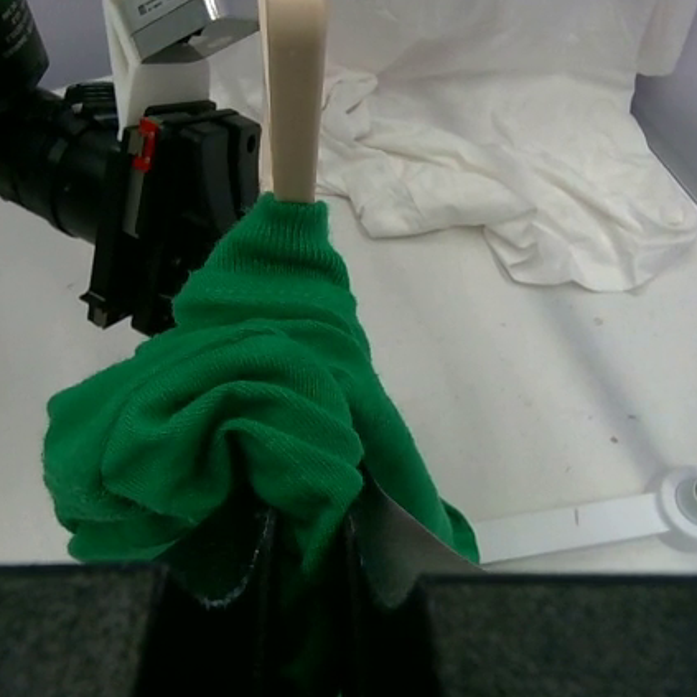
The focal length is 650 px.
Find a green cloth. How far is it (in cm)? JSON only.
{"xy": [264, 373], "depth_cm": 10.1}
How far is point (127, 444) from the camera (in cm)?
9.7
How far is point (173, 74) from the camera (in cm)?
25.6
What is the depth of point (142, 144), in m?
0.247
